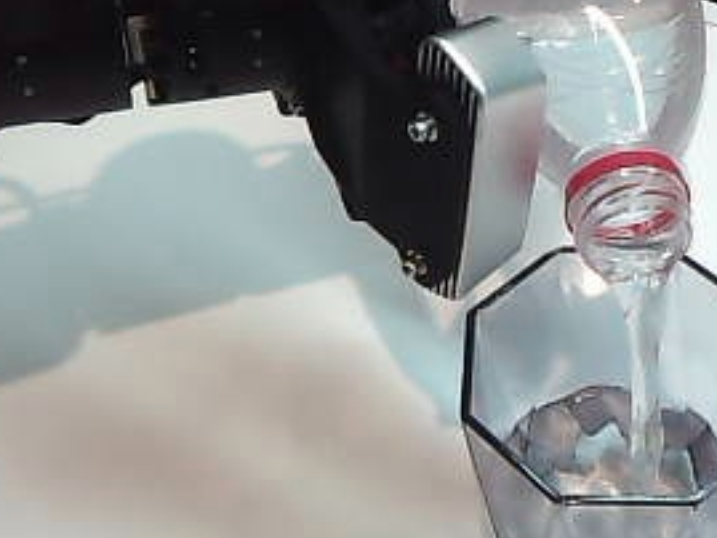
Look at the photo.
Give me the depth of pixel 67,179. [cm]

51 centimeters

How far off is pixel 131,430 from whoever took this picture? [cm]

43 centimeters

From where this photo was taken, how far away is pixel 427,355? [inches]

17 inches

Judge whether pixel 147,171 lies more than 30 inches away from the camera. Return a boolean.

false

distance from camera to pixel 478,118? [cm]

27 centimeters

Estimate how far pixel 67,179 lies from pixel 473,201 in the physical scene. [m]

0.27 meters

